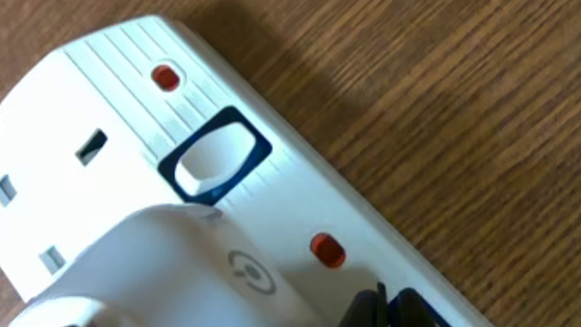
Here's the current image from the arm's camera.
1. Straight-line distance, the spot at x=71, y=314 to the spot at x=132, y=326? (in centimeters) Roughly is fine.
1 centimetre
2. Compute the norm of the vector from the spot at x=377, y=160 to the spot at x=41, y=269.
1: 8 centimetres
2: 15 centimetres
1
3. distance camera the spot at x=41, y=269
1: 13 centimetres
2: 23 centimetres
1
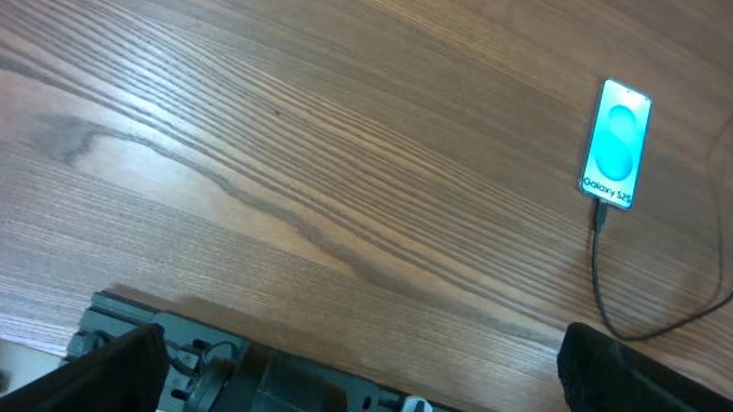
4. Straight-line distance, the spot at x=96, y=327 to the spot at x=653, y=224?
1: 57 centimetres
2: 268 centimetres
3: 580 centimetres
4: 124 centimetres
1
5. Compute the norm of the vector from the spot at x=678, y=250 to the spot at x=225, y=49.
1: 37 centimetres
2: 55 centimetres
2
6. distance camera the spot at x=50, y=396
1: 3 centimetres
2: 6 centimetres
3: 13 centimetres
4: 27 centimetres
2
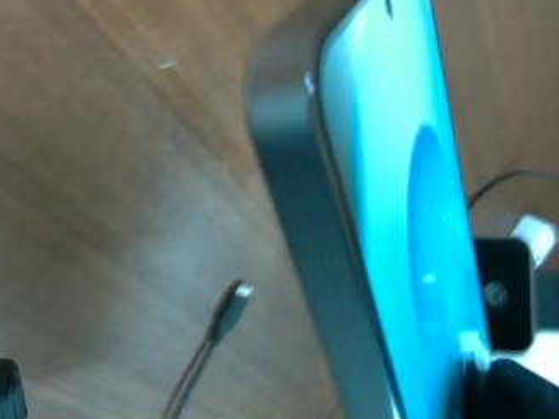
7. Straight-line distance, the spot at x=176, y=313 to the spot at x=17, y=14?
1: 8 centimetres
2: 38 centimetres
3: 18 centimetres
3
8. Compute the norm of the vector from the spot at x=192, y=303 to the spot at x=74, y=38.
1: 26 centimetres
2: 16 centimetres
2
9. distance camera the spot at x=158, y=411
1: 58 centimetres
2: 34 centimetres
2
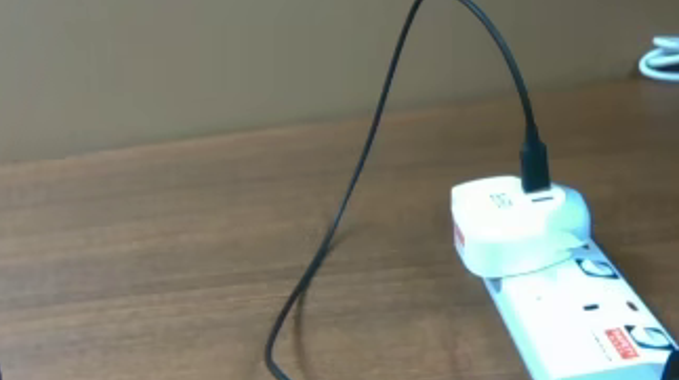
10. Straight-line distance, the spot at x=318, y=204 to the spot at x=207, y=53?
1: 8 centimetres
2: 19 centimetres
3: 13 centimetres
2
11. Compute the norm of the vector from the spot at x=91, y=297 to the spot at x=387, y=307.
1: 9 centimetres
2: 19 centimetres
2
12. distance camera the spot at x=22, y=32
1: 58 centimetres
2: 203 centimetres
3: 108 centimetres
1
